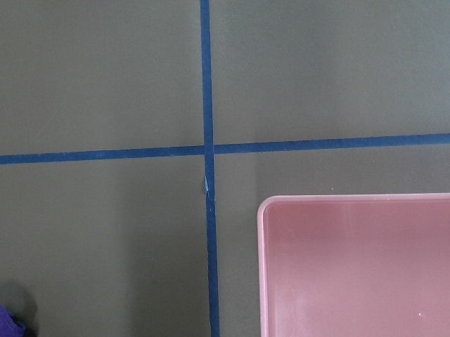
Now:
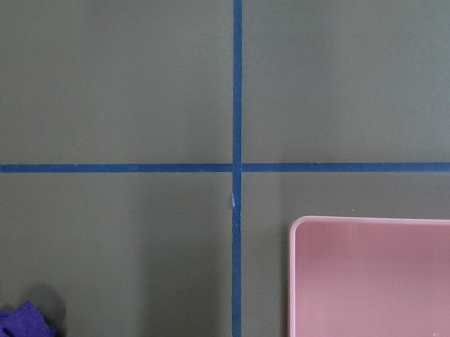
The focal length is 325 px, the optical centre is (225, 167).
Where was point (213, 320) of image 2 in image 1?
[190, 310]
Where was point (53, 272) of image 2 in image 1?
[21, 267]
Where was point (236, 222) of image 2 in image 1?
[210, 207]
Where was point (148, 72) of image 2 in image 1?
[111, 52]
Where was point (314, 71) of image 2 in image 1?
[287, 42]
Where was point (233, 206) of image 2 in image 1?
[207, 190]
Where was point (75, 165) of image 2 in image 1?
[38, 154]
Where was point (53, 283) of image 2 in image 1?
[22, 279]
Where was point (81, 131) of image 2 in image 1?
[43, 118]
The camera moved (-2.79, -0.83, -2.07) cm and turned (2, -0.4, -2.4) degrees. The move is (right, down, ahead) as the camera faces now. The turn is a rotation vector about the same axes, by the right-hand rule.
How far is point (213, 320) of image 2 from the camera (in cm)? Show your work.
In image 1: (190, 310)
Lens distortion: small
Corrected for the turn = (190, 310) rotated by (-2, 0.4, 2.4) degrees = (185, 322)
Shift in x = 185 - 213 = -28 px
Pixels from centre = 185 - 225 = -40 px
Depth = (focal length * move right - pixels from centre * move ahead) / shift = (325 * (-2.79) - (-40) * (-2.07)) / (-28) = (-906.75 - 82.8) / (-28) = -989.55 / (-28) = 35.3 cm
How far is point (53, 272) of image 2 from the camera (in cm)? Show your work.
In image 1: (21, 267)
Lens distortion: small
Corrected for the turn = (21, 267) rotated by (-2, 0.4, 2.4) degrees = (18, 270)
Shift in x = 18 - 53 = -35 px
Pixels from centre = 18 - 225 = -207 px
Depth = (focal length * move right - pixels from centre * move ahead) / shift = (325 * (-2.79) - (-207) * (-2.07)) / (-35) = (-906.75 - 428.49) / (-35) = -1335.24 / (-35) = 38.1 cm
